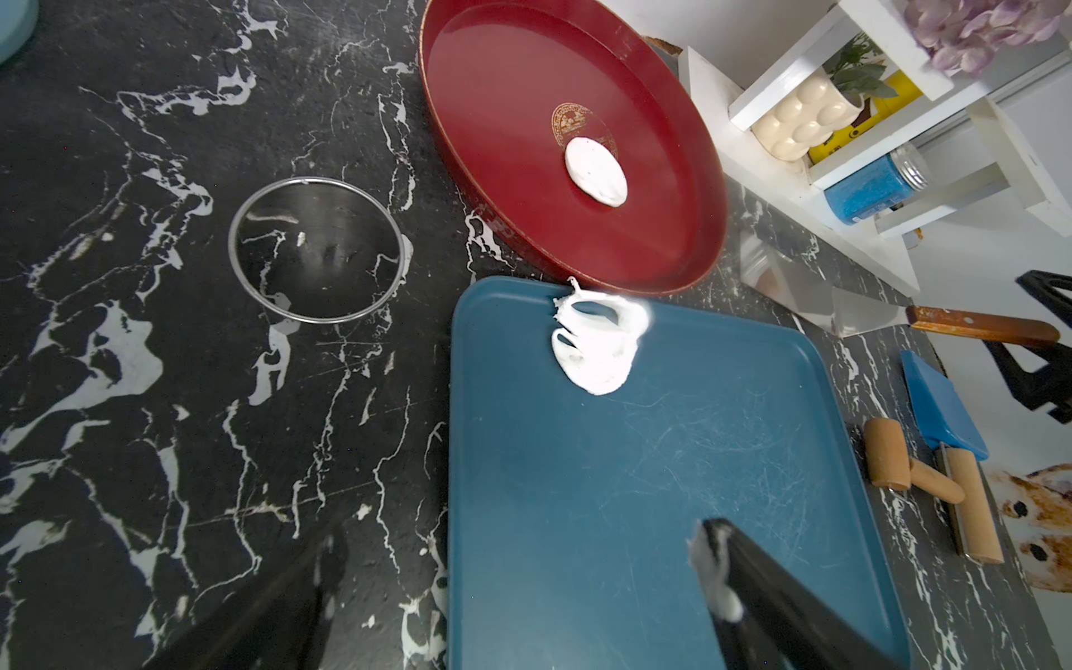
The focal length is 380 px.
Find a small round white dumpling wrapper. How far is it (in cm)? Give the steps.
Location: (593, 168)
Edges: (566, 145), (626, 196)
Apparent size = √((626 − 566)² + (196 − 145)²) = 79 px
True size ≈ 6.6 cm
Depth = focal length × true size ÷ apparent size = 380 × 6.6 ÷ 79 = 31.7 cm
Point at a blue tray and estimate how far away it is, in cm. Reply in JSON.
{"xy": [586, 480], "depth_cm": 22.8}
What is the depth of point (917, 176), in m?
0.443
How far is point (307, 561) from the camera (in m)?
0.079
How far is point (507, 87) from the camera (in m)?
0.313
